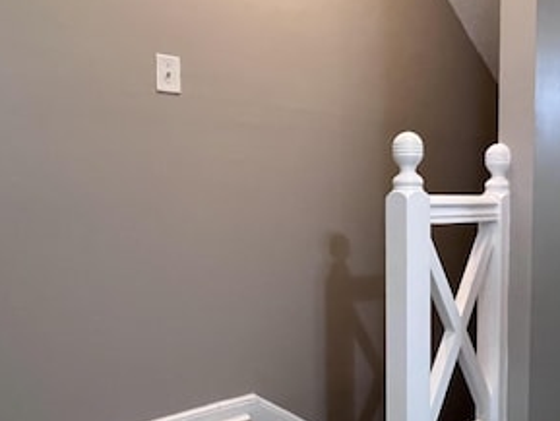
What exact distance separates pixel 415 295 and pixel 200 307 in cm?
83

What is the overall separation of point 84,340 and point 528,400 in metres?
1.29

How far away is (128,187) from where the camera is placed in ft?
5.37

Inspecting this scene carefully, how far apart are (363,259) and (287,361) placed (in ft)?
1.73

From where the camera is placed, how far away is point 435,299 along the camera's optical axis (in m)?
1.29

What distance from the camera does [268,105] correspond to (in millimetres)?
1853

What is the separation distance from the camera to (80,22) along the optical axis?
1.57 metres

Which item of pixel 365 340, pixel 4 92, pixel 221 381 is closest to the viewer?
pixel 4 92

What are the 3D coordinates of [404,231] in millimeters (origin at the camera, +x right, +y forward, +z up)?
(305, 1155, -51)

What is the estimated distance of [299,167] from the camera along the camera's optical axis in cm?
192

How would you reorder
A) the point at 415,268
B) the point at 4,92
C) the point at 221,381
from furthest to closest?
the point at 221,381 > the point at 4,92 > the point at 415,268

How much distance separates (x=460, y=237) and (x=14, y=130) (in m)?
1.89

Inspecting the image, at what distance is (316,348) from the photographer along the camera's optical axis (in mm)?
1961

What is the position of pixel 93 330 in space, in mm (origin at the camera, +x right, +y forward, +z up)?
(-516, 1597, -355)

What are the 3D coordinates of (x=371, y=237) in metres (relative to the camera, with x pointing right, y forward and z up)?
(0.41, 2.12, -0.12)

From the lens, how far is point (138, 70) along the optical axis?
1645 millimetres

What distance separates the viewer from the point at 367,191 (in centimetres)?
209

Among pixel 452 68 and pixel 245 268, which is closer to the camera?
pixel 245 268

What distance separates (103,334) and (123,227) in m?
0.32

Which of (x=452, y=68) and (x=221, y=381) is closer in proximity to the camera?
(x=221, y=381)

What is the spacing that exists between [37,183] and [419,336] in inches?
43.7

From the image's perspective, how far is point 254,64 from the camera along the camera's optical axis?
1822mm
